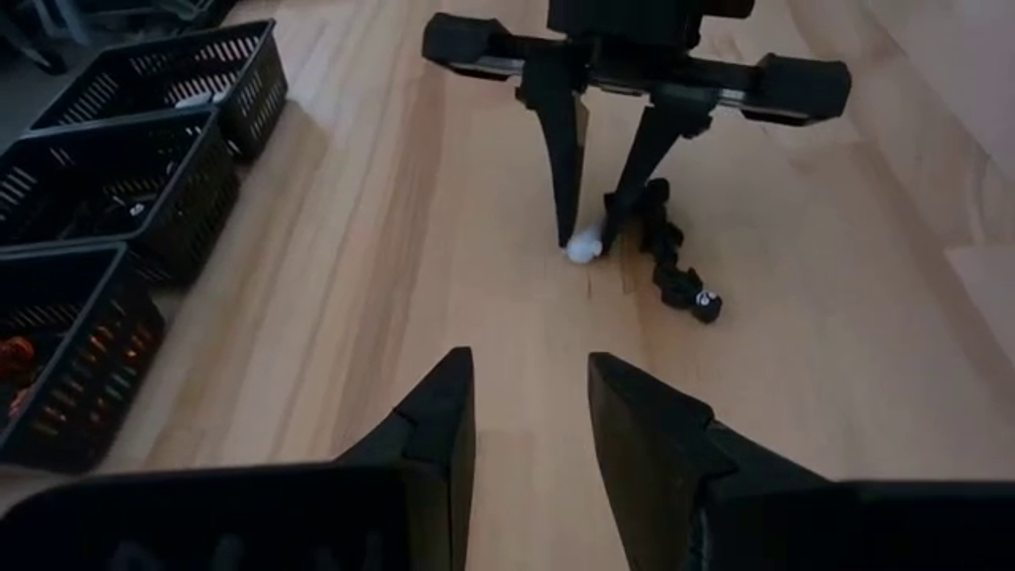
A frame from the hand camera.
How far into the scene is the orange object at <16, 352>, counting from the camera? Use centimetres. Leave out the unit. 27.6
